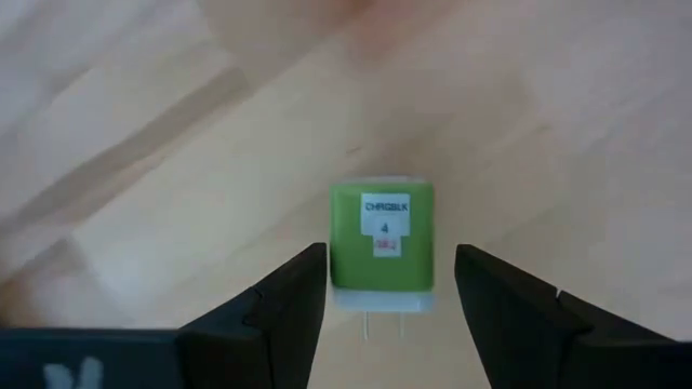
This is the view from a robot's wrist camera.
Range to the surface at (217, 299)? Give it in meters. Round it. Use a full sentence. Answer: The distance between the lens and the surface at (217, 299) is 0.14 m.
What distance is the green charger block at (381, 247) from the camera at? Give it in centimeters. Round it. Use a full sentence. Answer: The z-distance from the camera to the green charger block at (381, 247) is 10 cm.
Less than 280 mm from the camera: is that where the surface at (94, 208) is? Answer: Yes
